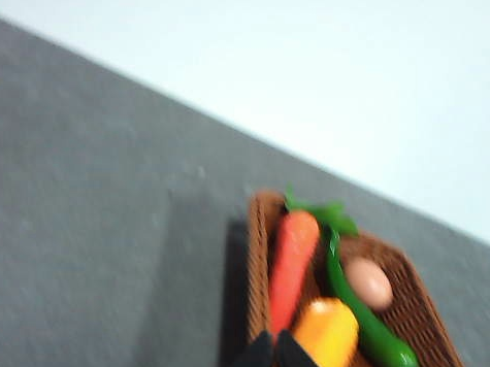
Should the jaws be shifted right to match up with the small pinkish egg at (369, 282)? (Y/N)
Y
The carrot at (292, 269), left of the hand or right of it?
right
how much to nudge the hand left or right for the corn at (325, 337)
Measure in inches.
right by 1.4
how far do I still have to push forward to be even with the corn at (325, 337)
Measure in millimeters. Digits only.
186
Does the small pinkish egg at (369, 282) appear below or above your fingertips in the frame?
above
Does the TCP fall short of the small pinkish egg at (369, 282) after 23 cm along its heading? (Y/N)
Y
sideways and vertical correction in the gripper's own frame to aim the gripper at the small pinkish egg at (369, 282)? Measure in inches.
right by 3.7; down by 5.6
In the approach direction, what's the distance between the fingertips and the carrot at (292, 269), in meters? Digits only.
0.263
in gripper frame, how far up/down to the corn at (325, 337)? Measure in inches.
down by 4.8
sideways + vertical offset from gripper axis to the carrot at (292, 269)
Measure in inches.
right by 0.6; down by 4.0
